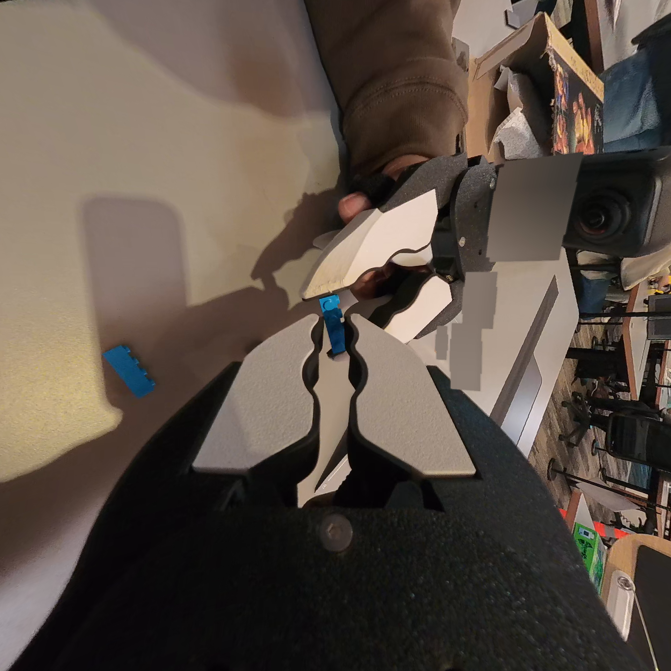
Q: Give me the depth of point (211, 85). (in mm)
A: 192 millimeters.
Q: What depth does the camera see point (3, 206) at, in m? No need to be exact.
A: 0.14 meters.
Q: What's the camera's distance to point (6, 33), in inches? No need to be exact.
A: 5 inches.
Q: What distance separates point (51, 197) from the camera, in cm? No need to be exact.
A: 15 centimeters.
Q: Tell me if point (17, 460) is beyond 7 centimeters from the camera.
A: Yes.
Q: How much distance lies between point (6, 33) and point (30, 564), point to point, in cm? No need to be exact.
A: 27 centimeters.
